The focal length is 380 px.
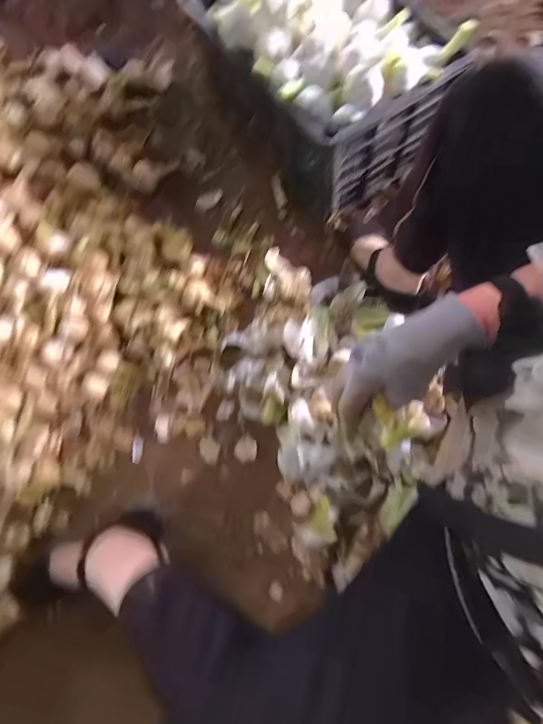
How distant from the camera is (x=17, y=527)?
2.177 ft

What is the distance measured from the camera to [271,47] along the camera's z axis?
1.800 ft

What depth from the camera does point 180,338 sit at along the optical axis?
0.69m

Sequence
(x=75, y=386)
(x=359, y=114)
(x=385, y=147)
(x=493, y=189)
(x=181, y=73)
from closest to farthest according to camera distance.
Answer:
(x=493, y=189) → (x=359, y=114) → (x=385, y=147) → (x=75, y=386) → (x=181, y=73)

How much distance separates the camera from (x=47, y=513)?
2.190 feet

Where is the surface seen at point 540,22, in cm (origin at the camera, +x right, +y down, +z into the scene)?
(55.2, -69.7, 65.9)

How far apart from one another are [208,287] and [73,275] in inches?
8.89

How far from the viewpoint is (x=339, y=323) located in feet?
2.20

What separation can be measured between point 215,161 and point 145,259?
0.862 ft

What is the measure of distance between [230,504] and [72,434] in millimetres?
299

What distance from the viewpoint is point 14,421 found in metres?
0.64

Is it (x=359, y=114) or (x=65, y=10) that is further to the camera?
(x=65, y=10)

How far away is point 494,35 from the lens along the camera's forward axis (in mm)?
676

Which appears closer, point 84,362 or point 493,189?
point 493,189

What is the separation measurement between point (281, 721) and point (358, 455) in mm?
317

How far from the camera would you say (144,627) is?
47.3 cm

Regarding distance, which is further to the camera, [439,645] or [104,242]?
[104,242]

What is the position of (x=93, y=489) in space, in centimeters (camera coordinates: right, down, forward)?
(-29.7, 21.0, 70.0)

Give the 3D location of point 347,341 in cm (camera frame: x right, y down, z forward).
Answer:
(13.7, -4.2, 64.8)

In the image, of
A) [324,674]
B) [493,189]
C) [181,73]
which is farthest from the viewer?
[181,73]

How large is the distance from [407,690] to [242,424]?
403mm

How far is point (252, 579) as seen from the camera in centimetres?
64.3

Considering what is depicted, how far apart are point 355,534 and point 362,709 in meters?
0.22
